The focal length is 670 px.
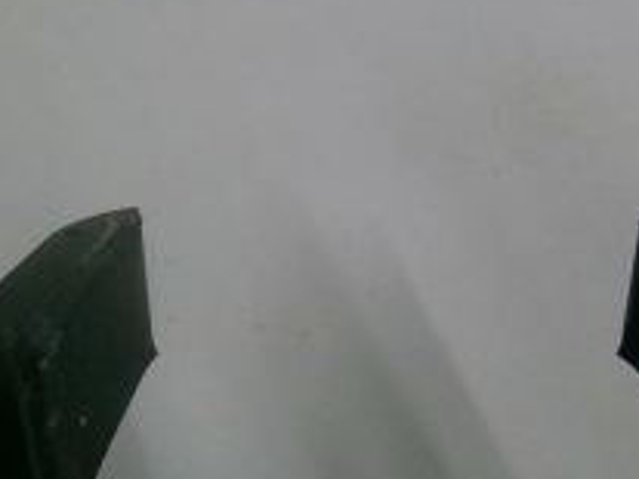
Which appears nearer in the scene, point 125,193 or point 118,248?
point 118,248

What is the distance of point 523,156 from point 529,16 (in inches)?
1.86

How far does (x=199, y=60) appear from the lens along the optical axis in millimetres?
176

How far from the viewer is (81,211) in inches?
6.16

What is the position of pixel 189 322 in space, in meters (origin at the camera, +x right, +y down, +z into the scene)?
(-0.028, 0.018, 0.147)

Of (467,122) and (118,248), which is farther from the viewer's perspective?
(467,122)

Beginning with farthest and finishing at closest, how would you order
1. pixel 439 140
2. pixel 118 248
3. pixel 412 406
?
pixel 439 140, pixel 412 406, pixel 118 248

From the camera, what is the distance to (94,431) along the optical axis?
8.3 centimetres

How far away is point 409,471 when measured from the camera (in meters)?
0.137

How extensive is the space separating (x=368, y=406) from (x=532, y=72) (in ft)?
0.334

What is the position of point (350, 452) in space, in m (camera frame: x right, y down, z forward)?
(0.007, 0.043, 0.138)

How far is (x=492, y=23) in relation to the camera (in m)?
0.187

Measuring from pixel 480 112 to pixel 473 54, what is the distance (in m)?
0.019

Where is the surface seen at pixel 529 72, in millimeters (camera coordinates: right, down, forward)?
(58, -46, 181)

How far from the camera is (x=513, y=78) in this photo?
0.179m

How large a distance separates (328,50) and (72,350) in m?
0.125

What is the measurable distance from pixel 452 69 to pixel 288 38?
0.147ft

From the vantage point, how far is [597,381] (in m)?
0.146

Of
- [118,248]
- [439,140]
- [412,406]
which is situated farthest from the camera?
[439,140]

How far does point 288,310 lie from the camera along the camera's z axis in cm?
14.9

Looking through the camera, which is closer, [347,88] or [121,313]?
[121,313]

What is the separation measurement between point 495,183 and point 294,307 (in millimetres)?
59

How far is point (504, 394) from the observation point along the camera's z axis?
144 mm
